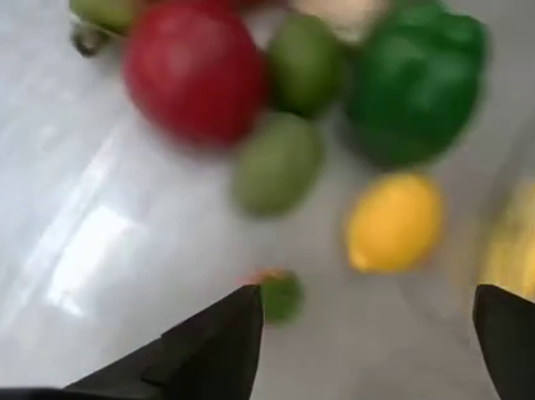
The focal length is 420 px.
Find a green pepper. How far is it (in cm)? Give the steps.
Location: (421, 58)
Edge pixels: (356, 64), (474, 107)
Span in pixels = sqrt((474 - 356)^2 + (107 - 64)^2) = 126 px
Real span: about 6.4 cm
Distance = focal length * real span / span in pixels = 420 * 6.4 / 126 = 21.3 cm
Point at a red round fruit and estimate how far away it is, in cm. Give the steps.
Location: (193, 63)
Edge pixels: (124, 72), (264, 72)
Span in pixels = 264 - 124 = 140 px
Real span: about 6.3 cm
Distance = focal length * real span / span in pixels = 420 * 6.3 / 140 = 18.9 cm
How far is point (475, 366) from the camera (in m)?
0.283
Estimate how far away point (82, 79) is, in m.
0.215
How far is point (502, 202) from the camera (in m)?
0.302
